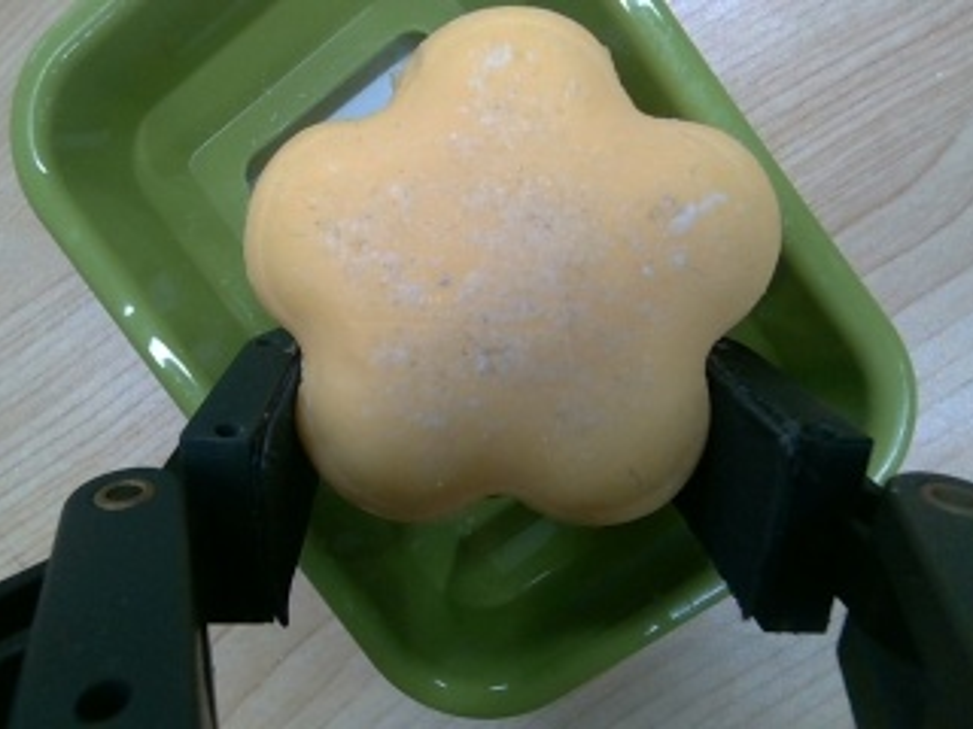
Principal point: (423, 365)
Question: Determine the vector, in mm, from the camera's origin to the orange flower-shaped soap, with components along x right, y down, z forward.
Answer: (10, -13, 70)

